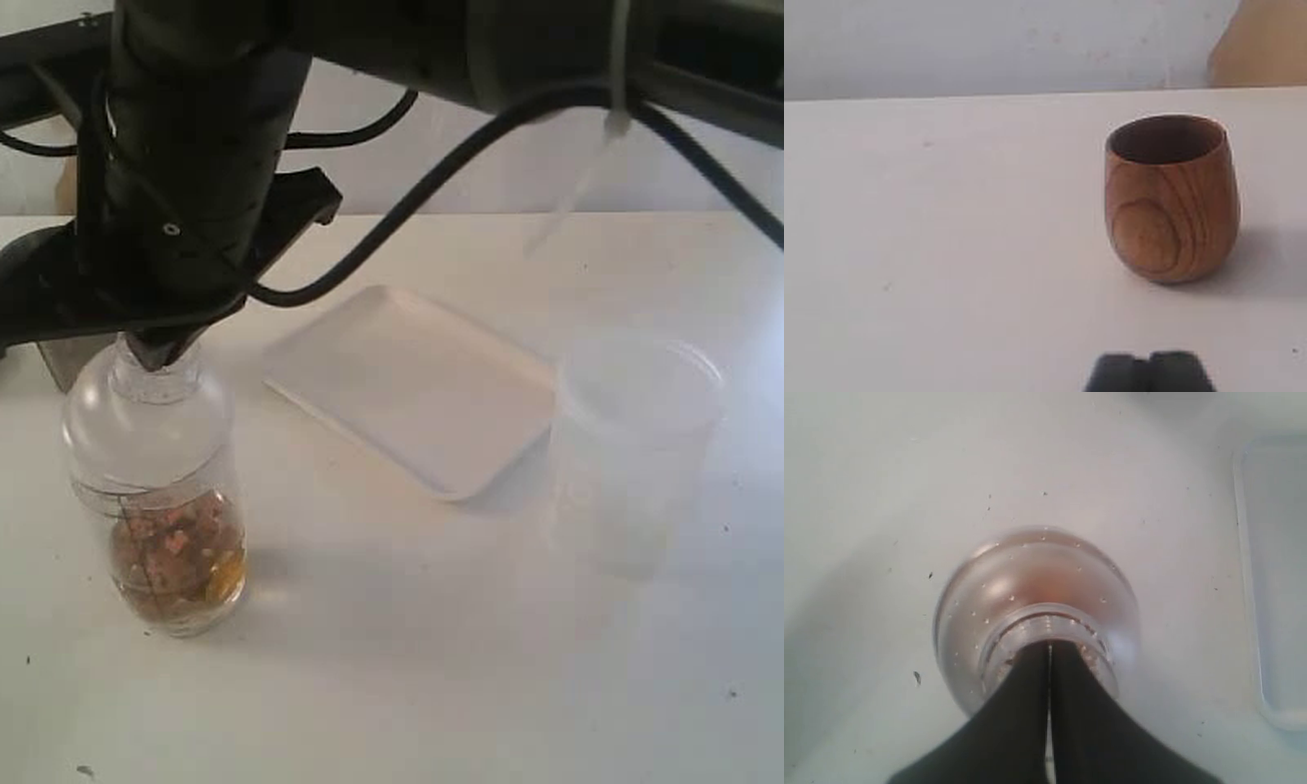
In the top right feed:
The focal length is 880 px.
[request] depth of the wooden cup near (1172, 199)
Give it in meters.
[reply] Approximately 0.443 m.
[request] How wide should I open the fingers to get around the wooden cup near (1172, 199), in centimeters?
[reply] 7.0 cm
